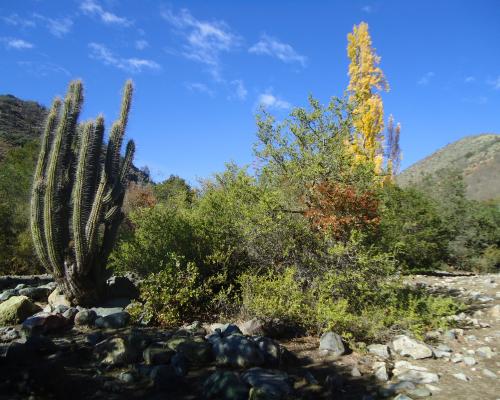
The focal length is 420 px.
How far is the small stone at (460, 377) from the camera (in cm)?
439.8
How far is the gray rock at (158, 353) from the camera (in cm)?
476.6
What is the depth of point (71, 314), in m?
6.793
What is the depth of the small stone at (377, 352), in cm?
510.5
